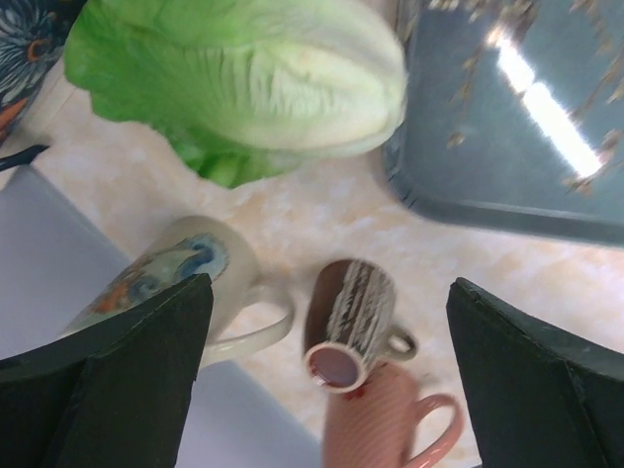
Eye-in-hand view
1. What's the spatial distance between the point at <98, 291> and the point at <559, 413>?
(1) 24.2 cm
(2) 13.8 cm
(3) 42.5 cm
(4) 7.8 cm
3
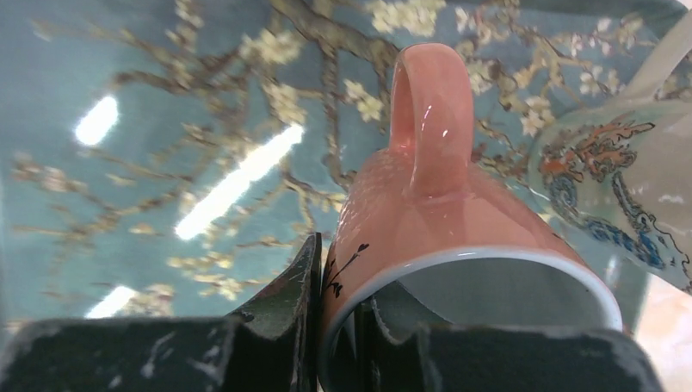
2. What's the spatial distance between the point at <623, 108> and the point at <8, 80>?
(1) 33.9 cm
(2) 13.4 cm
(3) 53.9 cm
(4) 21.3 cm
1
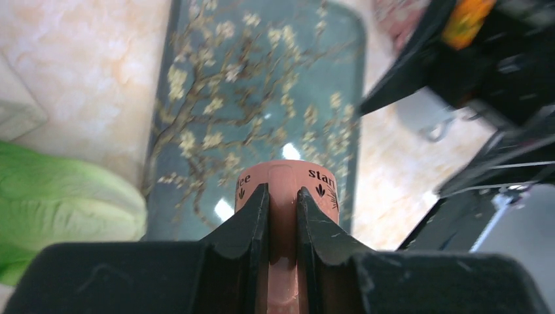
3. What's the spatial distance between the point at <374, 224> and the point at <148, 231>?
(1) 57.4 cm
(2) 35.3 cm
2
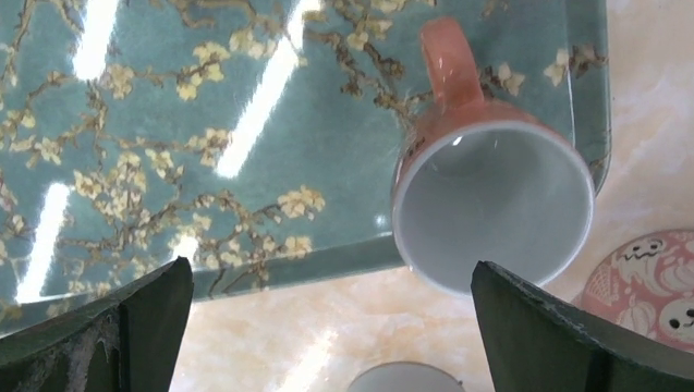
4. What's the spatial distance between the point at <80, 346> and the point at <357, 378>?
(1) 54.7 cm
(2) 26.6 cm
2
